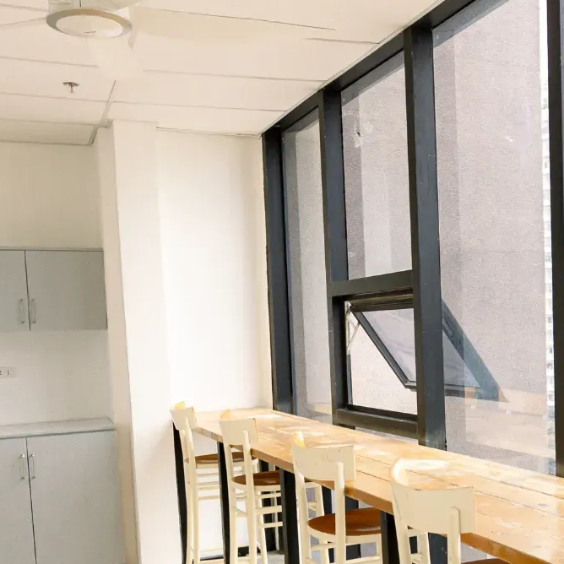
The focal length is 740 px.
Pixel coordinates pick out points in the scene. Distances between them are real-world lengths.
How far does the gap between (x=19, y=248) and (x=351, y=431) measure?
2.33m

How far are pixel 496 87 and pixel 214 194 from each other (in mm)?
2231

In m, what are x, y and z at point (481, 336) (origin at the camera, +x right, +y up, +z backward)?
(0.88, -0.26, -3.44)

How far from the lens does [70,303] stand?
4.73 meters

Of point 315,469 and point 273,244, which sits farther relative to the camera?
point 273,244

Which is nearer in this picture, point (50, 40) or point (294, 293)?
point (50, 40)

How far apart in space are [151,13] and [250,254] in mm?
2990

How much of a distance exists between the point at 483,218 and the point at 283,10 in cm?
122

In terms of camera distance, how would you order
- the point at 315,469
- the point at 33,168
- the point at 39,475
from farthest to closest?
the point at 33,168, the point at 39,475, the point at 315,469

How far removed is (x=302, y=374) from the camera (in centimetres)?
506

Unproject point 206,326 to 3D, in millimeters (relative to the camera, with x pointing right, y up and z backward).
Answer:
(-519, -311, -5049)

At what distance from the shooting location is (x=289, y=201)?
17.2 feet

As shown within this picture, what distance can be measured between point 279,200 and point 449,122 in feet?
5.76

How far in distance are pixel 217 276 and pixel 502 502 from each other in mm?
3183

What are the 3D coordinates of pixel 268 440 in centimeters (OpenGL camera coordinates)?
(-6, -76, -352)

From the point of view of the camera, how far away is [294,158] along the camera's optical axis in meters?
5.20

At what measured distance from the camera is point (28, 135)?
489cm

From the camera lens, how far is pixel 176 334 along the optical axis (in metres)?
4.95

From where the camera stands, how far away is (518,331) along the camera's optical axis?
10.5ft

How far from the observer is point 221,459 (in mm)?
3790

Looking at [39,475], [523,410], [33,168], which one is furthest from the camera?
[33,168]

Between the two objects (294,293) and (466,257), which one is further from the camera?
(294,293)

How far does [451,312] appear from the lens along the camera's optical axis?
3.62m
